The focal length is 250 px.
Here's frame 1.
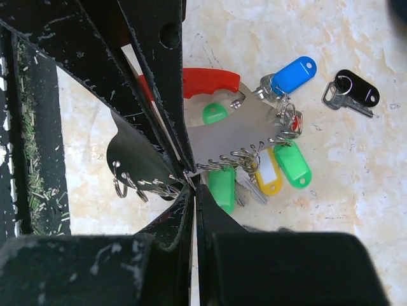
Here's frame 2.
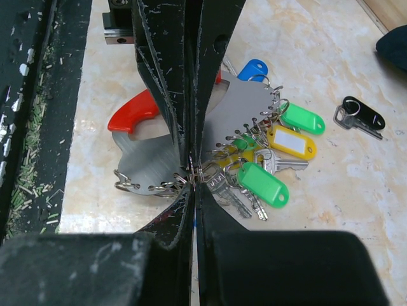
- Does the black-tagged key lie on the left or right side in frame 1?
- right
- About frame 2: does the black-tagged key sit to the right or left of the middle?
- right
